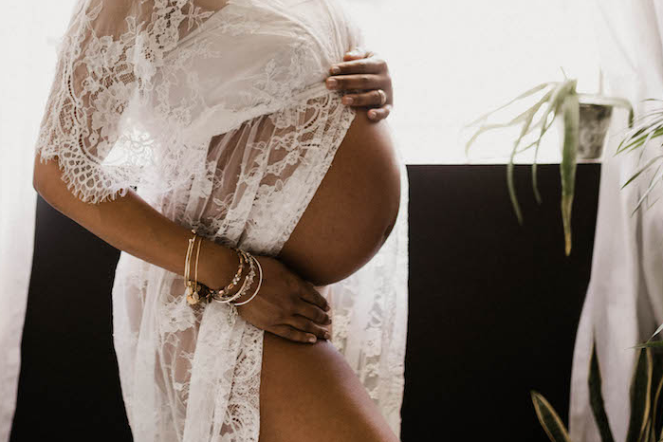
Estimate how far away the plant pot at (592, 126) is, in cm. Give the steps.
Endpoints: (595, 98), (591, 163)
Real span ≈ 12.6 cm
Span in pixels = √((595 − 591)² + (163 − 98)²) = 65 px
Focal length ≈ 970 px
Depth = focal length × real span / span in pixels = 970 × 12.6 / 65 = 188.0 cm
